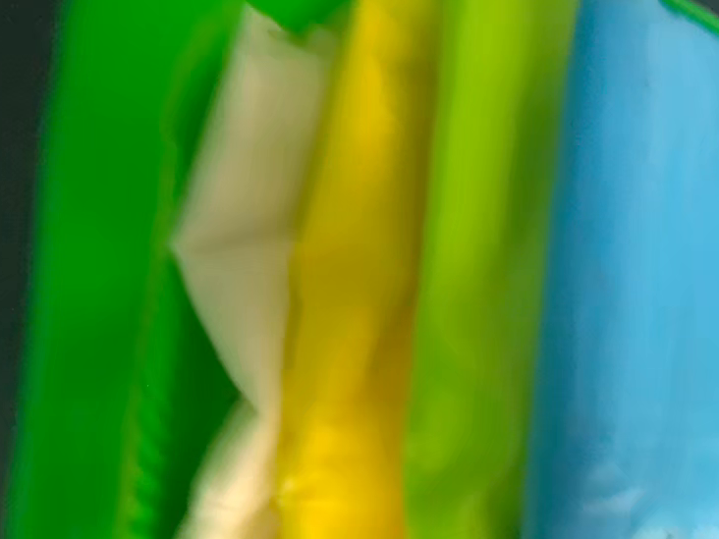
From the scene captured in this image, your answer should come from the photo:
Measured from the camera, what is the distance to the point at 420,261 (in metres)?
0.15

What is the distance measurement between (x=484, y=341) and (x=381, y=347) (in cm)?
2.7

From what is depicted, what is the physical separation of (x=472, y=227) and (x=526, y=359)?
0.093 feet

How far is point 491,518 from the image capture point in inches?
5.26

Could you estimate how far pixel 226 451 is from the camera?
0.519 ft

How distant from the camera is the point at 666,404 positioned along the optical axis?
0.409ft

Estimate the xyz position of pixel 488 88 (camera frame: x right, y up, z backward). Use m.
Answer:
(0.028, 0.035, -0.140)

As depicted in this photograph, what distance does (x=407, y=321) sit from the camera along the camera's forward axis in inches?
6.01

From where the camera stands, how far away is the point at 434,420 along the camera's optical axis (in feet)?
0.45

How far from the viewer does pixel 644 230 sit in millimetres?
124

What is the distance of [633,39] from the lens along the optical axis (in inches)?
4.91

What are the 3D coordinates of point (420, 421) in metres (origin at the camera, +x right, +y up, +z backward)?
(0.014, -0.030, -0.139)

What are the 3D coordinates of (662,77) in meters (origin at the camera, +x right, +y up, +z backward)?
(0.061, 0.037, -0.126)

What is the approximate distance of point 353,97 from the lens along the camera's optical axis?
6.00 inches

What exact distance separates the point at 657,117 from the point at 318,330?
0.278 ft
